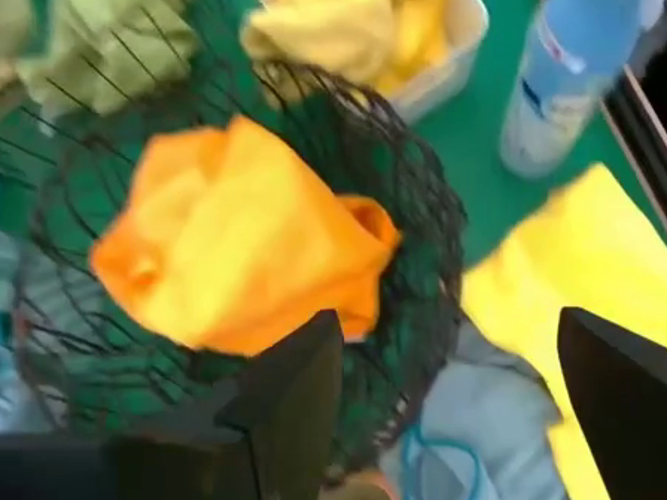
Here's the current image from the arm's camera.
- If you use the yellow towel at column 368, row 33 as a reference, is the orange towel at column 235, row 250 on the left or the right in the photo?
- Left
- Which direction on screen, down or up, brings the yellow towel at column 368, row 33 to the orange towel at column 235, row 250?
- Down
